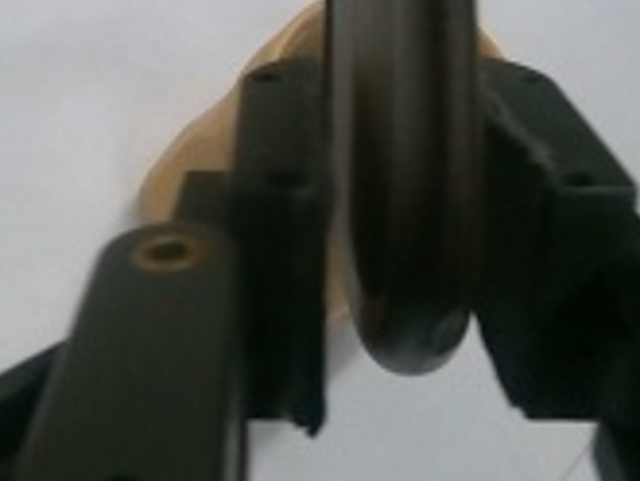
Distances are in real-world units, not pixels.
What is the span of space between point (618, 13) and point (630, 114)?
0.170 ft

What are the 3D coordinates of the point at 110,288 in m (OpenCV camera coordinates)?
(-0.019, 0.004, 0.077)

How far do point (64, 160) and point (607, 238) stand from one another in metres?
0.185

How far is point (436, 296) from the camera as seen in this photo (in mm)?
84

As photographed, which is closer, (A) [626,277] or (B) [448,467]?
(A) [626,277]

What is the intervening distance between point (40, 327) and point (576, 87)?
0.771ft

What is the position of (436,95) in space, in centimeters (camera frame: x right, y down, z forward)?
(1.1, -1.4, 7.9)

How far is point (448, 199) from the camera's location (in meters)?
0.081

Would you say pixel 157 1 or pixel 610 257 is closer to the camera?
pixel 610 257

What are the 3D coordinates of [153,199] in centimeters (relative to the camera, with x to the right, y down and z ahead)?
(-4.4, -1.1, 22.7)

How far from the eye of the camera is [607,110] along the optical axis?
35.0 centimetres

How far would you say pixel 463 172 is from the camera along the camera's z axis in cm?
8.0

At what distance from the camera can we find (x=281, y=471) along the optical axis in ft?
0.782

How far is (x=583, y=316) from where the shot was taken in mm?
86

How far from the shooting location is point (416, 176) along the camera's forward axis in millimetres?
81

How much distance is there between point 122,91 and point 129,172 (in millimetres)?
26

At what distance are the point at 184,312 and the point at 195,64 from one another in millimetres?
205

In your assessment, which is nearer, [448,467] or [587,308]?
[587,308]

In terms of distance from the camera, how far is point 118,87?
0.825ft

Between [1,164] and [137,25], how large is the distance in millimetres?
64

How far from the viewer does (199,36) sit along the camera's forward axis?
0.270 meters
